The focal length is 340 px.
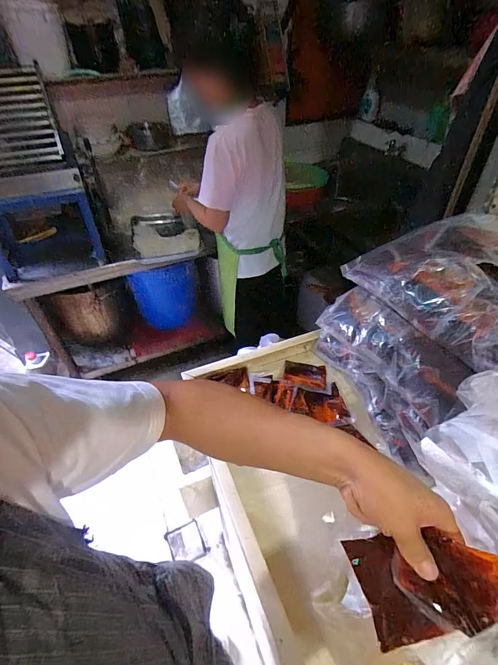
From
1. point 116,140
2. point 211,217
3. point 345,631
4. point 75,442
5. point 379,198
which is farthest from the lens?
point 116,140

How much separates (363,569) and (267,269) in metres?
1.204

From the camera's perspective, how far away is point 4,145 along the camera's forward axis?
1.280 m

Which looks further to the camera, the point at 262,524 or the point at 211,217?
the point at 211,217

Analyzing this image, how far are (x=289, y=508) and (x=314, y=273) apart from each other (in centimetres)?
129.4

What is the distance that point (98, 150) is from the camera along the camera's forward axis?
159.0 centimetres

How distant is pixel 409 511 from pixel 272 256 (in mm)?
1219

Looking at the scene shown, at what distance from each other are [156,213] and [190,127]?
41.2cm

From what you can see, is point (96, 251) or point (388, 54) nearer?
point (388, 54)

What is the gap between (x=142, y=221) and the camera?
168.6cm

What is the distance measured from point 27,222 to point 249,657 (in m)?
1.819

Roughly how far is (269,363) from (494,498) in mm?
442

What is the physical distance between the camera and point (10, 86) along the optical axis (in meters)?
1.255

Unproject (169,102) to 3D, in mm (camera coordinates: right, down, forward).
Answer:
(-348, -1000, 1489)

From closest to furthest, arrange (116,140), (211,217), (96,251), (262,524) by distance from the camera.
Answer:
(262,524) → (211,217) → (96,251) → (116,140)

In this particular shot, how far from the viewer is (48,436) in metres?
0.273

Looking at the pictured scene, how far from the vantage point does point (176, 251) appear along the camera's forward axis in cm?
146.9

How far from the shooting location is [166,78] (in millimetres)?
1359

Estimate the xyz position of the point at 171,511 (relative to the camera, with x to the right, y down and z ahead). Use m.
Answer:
(-0.338, 0.785, 1.498)

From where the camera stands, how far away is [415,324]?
0.485 m

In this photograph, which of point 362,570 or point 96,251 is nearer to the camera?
point 362,570

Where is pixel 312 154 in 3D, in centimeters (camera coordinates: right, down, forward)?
(21.1, -59.2, 113.6)

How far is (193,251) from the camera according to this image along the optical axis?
144.0 cm
